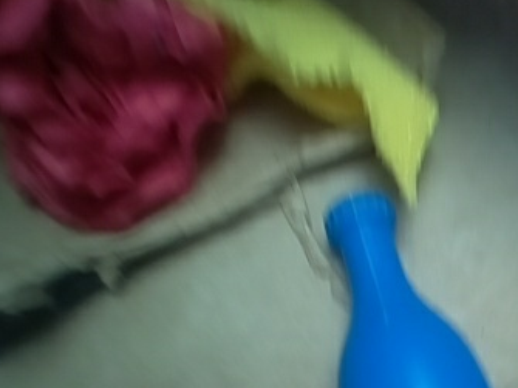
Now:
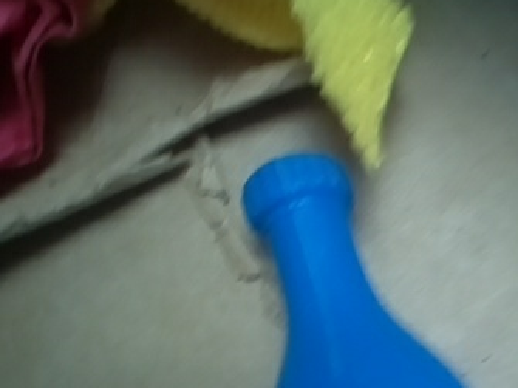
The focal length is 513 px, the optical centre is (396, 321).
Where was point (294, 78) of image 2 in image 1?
[357, 139]
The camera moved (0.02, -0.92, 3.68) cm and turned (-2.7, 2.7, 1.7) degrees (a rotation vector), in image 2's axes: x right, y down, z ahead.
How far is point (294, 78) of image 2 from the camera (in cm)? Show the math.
In image 1: (357, 139)
Lens distortion: small
With the camera's turn undone = (357, 139) rotated by (2.7, -2.7, -1.7) degrees = (326, 112)
Parallax in y = 112 - 78 = 34 px
Pixels from centre = 112 - 321 = -209 px
Depth = (focal length · move down - pixels from centre · move ahead) / parallax = (513 · (-0.92) - (-209) · 3.68) / 34 = (-471.96 - (-769.12)) / 34 = 297.16 / 34 = 8.7 cm
